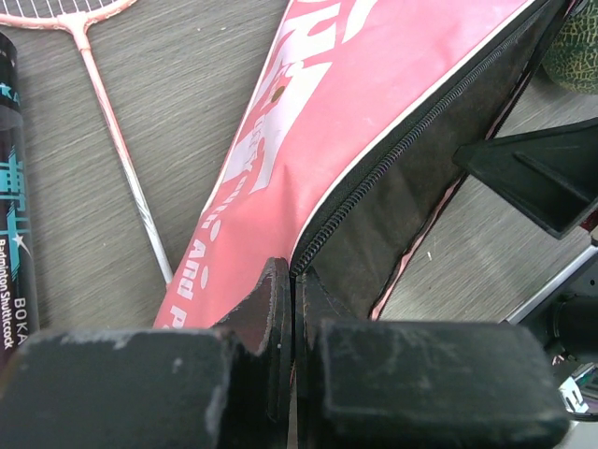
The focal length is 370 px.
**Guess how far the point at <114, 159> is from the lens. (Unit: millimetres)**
About 287 mm.

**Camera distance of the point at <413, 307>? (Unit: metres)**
Roughly 0.338 m.

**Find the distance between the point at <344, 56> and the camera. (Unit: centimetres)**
Close to 18.3 cm.

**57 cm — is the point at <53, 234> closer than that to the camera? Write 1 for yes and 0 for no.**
1

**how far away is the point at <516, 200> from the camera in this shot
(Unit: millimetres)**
217 mm from the camera.

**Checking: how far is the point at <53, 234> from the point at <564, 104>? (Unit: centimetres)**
Looks like 53.3 cm.

